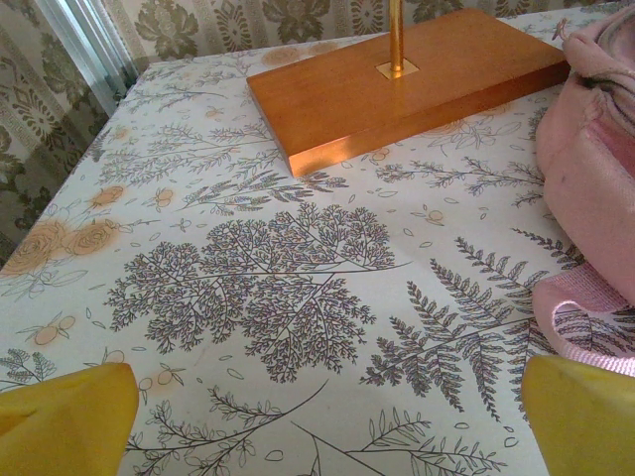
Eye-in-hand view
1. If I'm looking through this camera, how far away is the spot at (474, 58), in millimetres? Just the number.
283
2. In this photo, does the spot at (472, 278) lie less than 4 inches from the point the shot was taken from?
No
